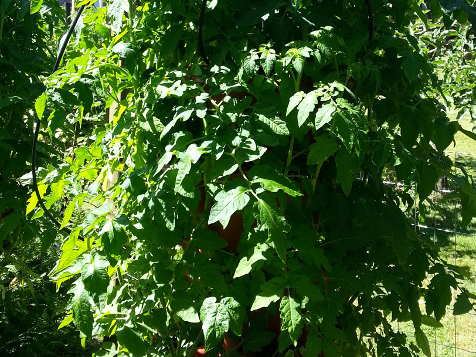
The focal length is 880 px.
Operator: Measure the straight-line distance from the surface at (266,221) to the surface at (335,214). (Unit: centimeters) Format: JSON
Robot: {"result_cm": 29}
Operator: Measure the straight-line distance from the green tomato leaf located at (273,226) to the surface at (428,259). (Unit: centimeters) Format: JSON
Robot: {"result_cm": 57}
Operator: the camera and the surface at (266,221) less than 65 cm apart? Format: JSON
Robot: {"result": false}
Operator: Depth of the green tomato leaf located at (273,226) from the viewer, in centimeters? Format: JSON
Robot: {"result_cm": 162}
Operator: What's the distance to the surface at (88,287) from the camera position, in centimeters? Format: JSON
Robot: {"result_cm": 171}
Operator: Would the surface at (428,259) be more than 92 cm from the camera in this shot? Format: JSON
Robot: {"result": true}
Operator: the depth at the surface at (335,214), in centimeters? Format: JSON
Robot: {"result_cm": 186}
